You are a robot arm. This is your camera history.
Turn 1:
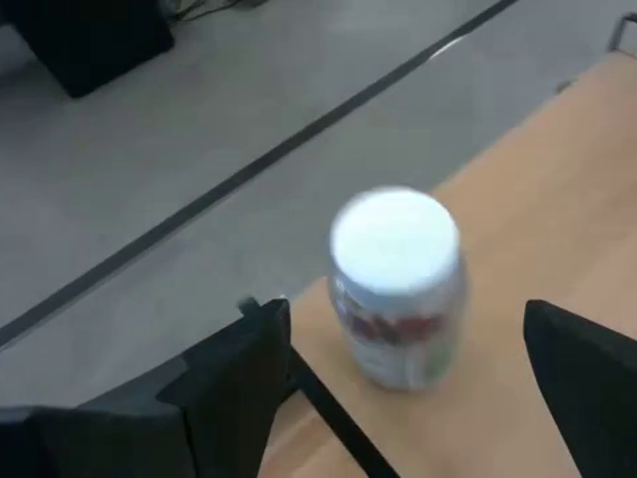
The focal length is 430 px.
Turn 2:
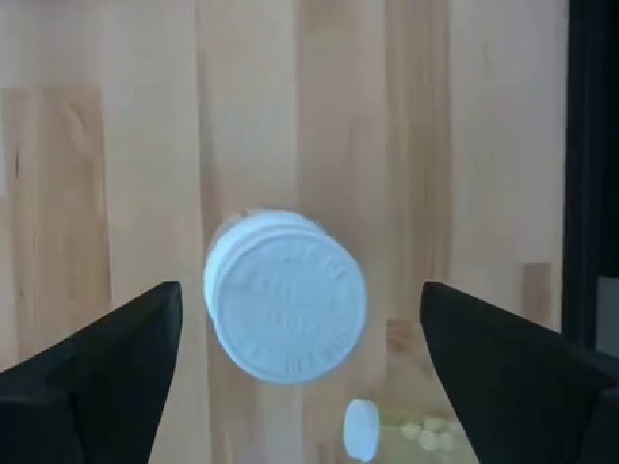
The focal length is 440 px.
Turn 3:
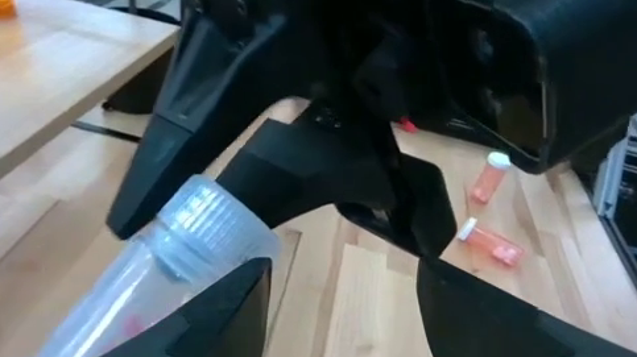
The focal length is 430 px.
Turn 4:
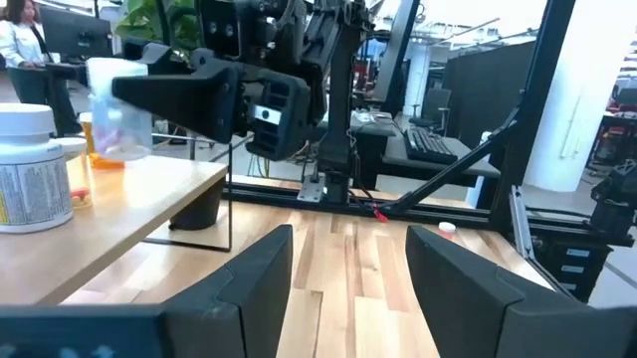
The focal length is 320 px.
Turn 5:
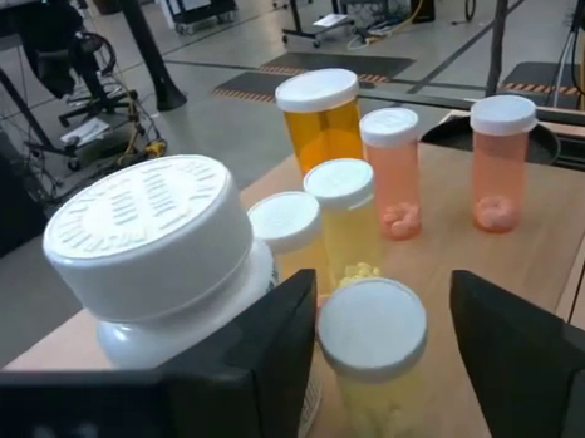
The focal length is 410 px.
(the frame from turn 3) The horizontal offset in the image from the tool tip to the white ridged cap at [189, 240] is 4.0cm left.
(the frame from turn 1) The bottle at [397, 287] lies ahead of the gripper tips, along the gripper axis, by 4.5cm.
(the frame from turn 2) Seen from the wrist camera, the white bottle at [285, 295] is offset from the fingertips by 0.4cm left.
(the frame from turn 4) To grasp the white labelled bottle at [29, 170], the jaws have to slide left.
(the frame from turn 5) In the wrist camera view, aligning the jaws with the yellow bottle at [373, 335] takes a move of 0.4cm left and 0.2cm down.
